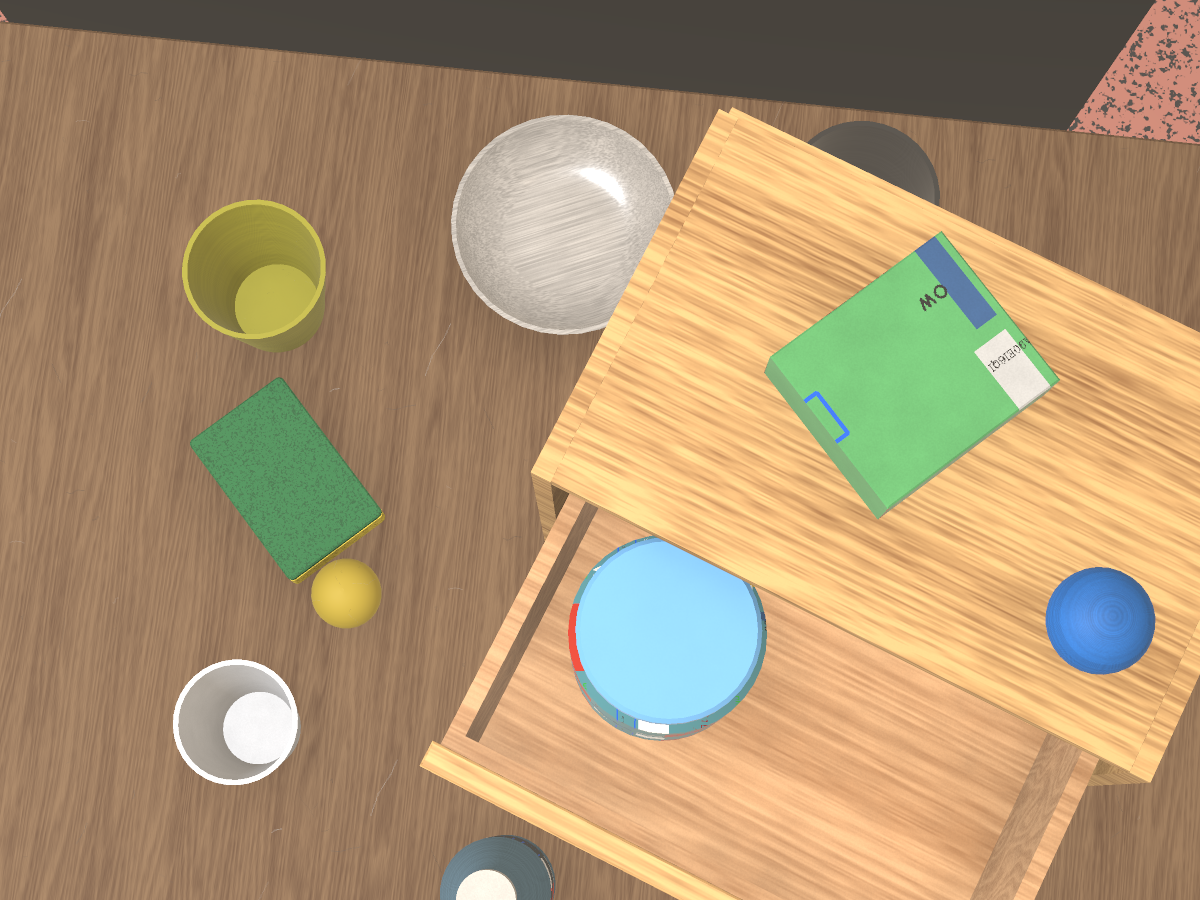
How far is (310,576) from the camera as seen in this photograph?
130.7 centimetres

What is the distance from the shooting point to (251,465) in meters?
1.29

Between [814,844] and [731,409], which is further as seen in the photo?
[814,844]

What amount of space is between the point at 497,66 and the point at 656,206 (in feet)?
2.42

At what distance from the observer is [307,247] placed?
128.1 centimetres

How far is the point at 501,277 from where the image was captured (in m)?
1.33

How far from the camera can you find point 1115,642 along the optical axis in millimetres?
845

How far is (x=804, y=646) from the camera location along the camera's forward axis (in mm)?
1018

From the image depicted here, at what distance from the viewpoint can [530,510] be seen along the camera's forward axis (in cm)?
131.4

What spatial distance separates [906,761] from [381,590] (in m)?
0.40

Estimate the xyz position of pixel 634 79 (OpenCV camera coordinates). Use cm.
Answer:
(3.3, -35.7, 201.8)

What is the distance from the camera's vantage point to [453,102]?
1360 mm

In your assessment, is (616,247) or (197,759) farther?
(616,247)

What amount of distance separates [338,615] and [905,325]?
0.51 metres

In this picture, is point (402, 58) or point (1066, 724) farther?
point (402, 58)

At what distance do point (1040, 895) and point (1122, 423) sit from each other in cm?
46.8

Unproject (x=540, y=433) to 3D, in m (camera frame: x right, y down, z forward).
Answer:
(-0.038, -0.010, 1.323)
